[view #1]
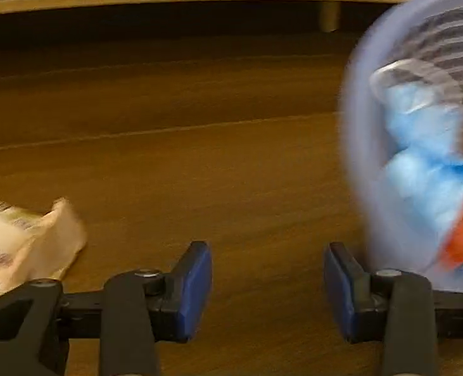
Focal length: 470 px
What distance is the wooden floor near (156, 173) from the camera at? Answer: 46.9 cm
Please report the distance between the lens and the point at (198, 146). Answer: 50.3 cm
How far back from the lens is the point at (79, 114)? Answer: 52.2 cm
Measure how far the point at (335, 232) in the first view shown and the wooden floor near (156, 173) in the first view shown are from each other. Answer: 18.5 cm
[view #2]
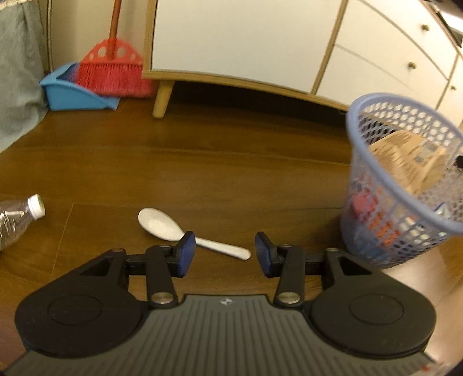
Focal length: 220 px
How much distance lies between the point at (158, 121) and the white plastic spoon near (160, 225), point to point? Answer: 30.5 cm
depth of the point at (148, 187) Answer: 33.9 cm
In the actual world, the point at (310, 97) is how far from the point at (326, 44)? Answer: 14.1 cm
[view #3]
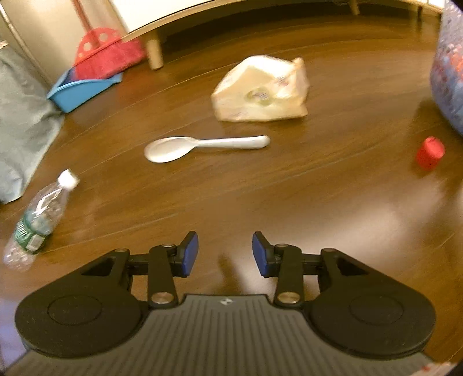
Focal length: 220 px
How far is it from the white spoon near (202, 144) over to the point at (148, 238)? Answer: 13.2 cm
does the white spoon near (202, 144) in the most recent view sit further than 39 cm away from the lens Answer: no
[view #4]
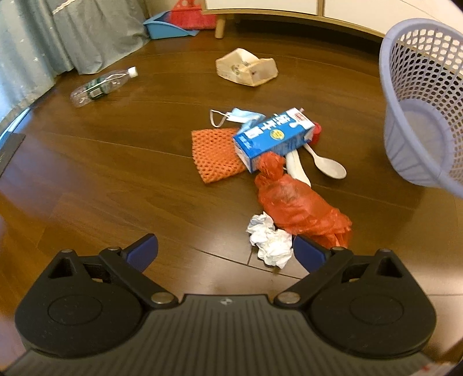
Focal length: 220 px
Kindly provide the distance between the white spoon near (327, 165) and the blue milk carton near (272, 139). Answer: 10.5 cm
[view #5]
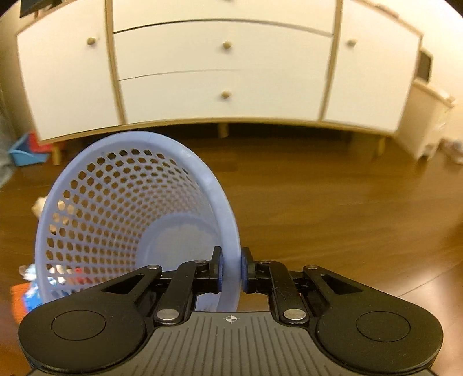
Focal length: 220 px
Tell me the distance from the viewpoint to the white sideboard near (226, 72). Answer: 48.6 cm
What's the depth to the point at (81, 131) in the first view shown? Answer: 50.2 cm
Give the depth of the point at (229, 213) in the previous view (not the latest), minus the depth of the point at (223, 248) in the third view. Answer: 11.0 cm
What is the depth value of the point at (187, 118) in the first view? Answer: 53.9 cm
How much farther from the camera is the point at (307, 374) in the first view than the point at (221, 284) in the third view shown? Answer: 15.0 cm
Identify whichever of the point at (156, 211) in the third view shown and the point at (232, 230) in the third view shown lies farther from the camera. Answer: the point at (156, 211) in the third view shown
